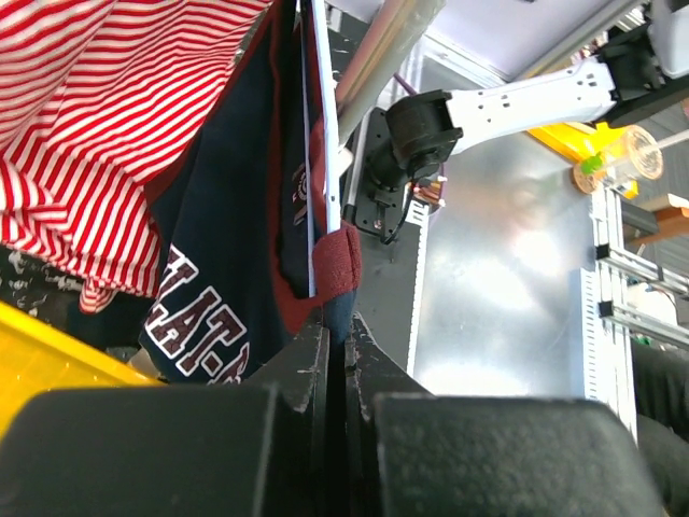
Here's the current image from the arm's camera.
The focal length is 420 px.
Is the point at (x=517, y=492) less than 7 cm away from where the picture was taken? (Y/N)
Y.
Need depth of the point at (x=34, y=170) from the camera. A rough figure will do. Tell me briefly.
Depth: 32 cm.
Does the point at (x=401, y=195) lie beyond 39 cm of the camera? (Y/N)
Y.
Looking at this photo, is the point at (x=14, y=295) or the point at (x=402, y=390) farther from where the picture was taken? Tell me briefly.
The point at (x=14, y=295) is further away.
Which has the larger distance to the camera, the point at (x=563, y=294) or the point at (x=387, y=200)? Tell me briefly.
The point at (x=563, y=294) lies farther out.
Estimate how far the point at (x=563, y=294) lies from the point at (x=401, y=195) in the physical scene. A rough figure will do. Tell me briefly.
Around 35 cm, point to point.
